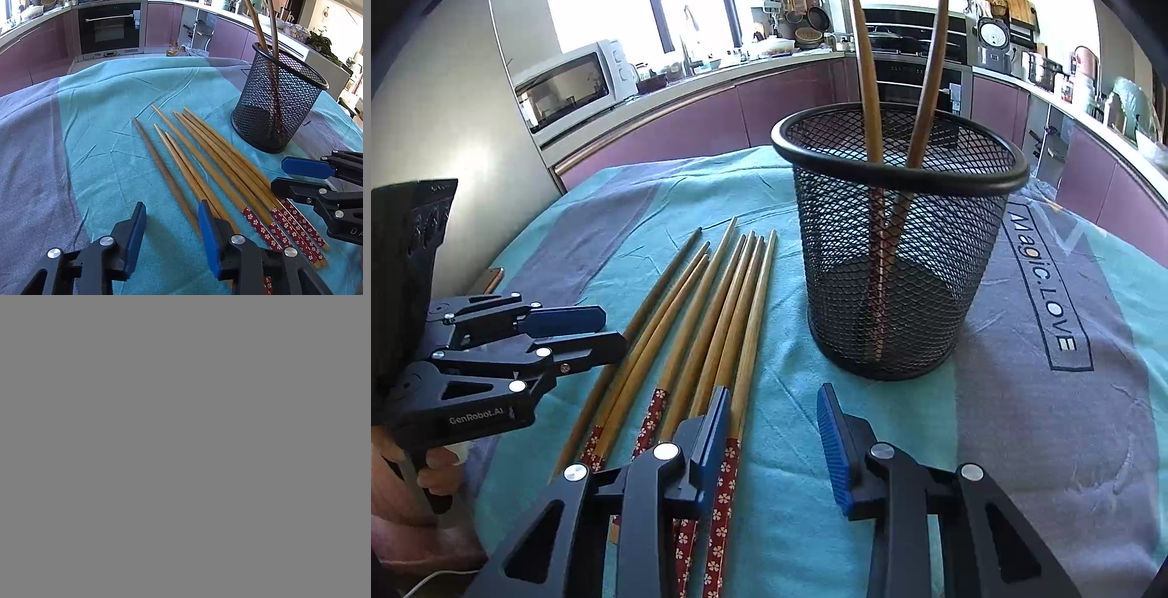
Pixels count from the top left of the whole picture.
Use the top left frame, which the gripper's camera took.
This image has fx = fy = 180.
**I want to know how far the point at (196,163) is from the darkest stick seen at (166,173).**
Around 1.1 inches

**Give me the range from the camera to the darkest stick seen at (166,173).**
Around 5.6 inches

**How far off is the teal-and-grey tablecloth seen at (22,162) from whoever took this picture?**
Around 4.7 inches

**In this picture, how far from the camera is the point at (155,33)?**
Around 79.4 inches

**Which one is closer to the lens, the point at (258,150) or the point at (165,288), in this image?**
The point at (165,288)

**Estimate the distance from the camera to the point at (49,94).**
Around 7.2 inches

**How far back from the lens is the point at (140,212)?**
Around 4.0 inches

